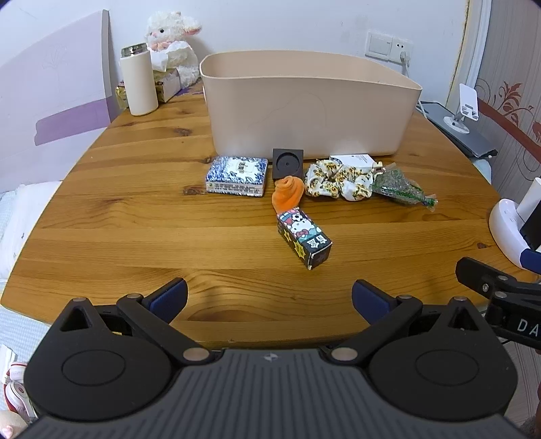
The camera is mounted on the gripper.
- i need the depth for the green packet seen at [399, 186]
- Looks like 25.1 centimetres.
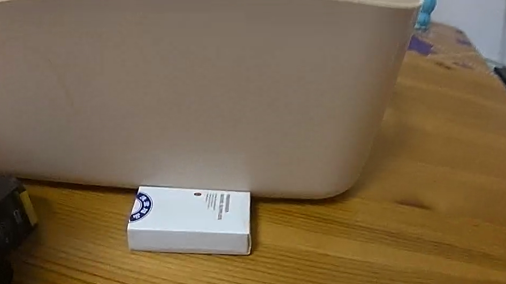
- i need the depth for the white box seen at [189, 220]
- Looks like 18.4 centimetres.
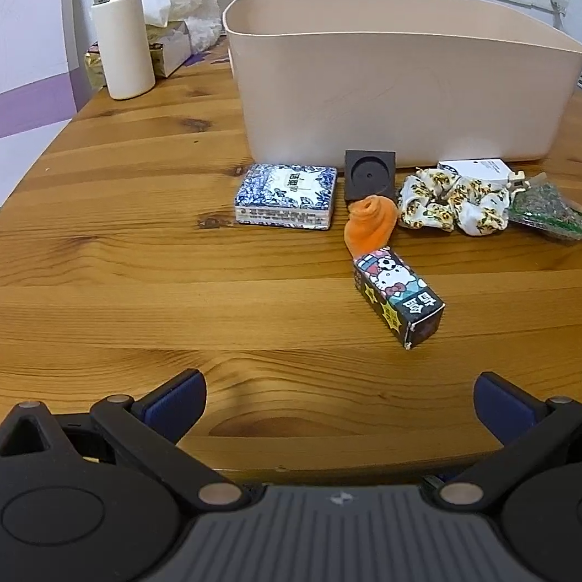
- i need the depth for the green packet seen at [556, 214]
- Looks like 24.7 centimetres.
